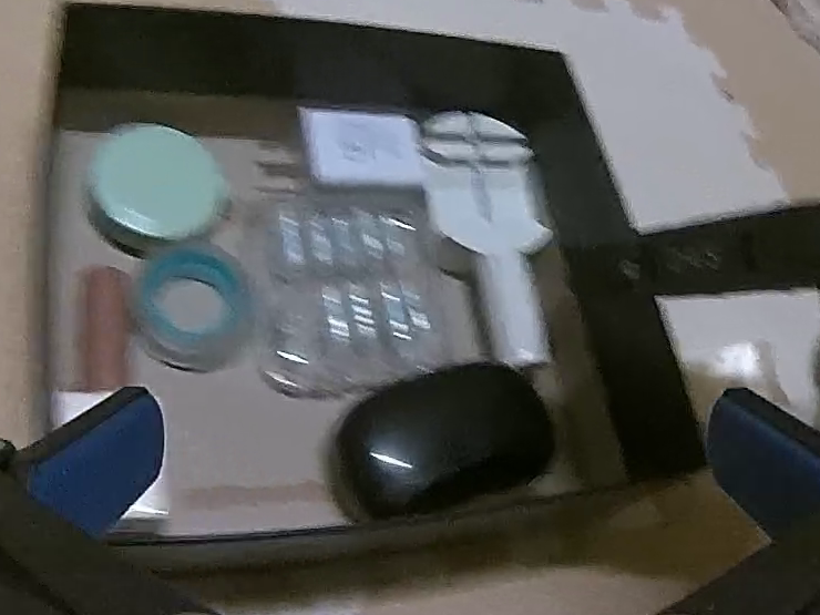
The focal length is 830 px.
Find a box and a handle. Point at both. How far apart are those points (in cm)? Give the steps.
Box: pixel (249, 496), depth: about 25.0 cm
Handle: pixel (508, 291), depth: about 30.5 cm
Offset across the image: about 10.6 cm
Depth offset = 30.5 - 25.0 = 5.5 cm
Total distance = sqrt(offset across the image^2 + depth offset^2) = sqrt(10.6^2 + 5.5^2) = 11.9 cm
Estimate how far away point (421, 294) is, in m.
0.303
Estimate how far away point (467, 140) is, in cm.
33.9
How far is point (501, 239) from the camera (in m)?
0.322
